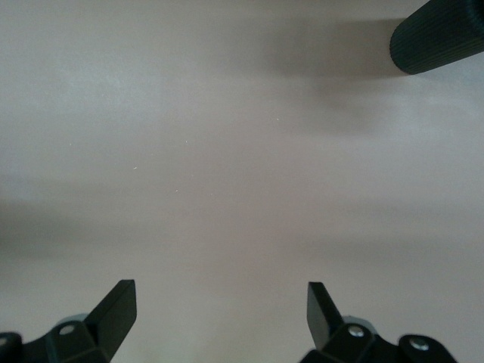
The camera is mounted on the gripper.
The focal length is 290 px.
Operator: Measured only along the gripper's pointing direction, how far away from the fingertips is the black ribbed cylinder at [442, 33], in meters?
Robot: 0.22 m.
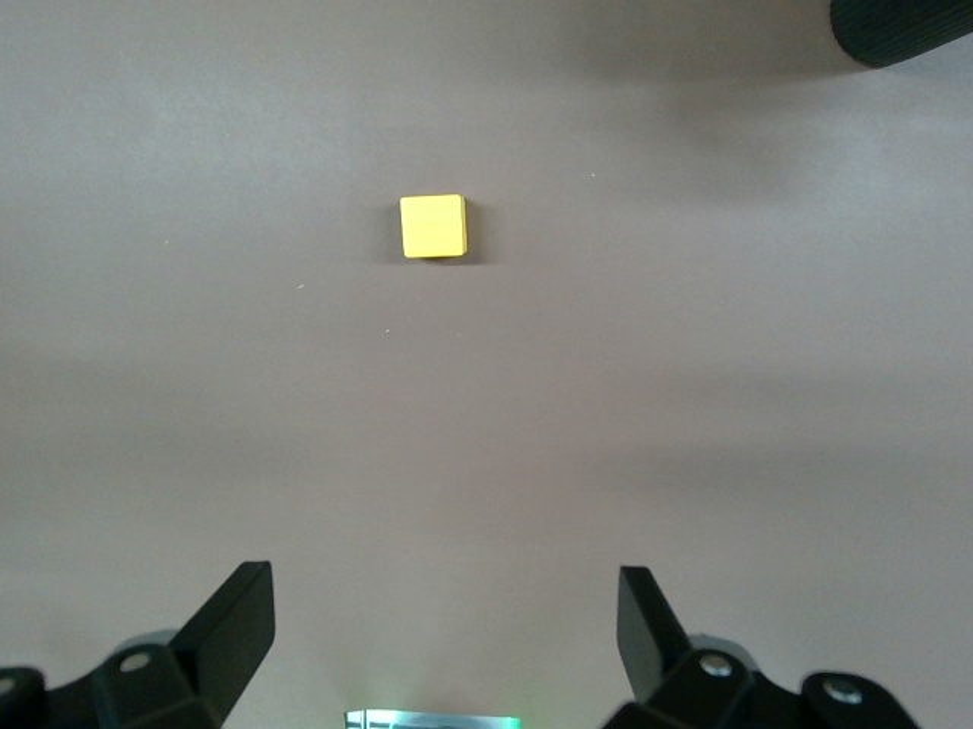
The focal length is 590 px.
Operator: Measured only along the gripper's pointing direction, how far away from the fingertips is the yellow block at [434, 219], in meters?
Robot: 0.33 m.
